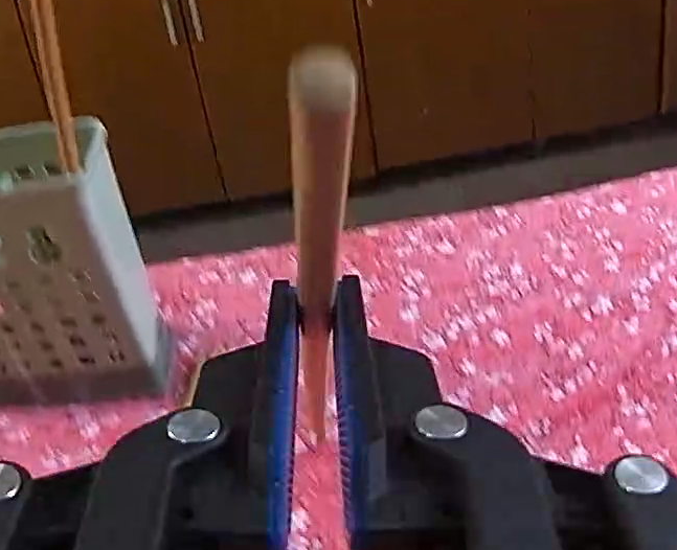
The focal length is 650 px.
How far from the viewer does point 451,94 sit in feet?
4.896

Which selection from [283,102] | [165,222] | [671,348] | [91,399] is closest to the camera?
[671,348]

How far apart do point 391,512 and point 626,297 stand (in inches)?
12.95

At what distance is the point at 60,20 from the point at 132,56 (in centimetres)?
18.9

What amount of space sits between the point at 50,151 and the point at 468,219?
0.276 metres

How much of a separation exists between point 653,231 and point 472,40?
44.77 inches

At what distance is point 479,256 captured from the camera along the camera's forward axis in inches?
16.18

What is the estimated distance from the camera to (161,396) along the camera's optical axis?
0.346m

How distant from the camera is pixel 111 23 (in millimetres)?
1280

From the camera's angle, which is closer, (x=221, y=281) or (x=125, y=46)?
(x=221, y=281)

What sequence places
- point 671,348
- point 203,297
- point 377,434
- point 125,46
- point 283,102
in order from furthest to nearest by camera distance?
point 283,102
point 125,46
point 203,297
point 671,348
point 377,434

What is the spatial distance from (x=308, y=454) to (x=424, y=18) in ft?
4.133

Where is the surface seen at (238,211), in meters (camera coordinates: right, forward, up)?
(-0.259, 1.653, 0.161)

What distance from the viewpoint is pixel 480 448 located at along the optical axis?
0.251 ft

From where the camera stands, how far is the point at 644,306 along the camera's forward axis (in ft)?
1.147

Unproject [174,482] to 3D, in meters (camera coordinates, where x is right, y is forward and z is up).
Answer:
(-0.019, 0.072, -0.025)

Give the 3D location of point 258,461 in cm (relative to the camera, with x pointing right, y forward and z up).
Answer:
(-0.9, 7.7, -2.3)

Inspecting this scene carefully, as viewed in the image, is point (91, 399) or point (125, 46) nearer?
point (91, 399)

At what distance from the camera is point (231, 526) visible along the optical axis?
0.070m

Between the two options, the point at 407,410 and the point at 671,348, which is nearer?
the point at 407,410

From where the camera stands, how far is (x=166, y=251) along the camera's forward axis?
5.122 feet

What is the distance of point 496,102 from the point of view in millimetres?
1521

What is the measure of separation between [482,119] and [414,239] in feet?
3.963
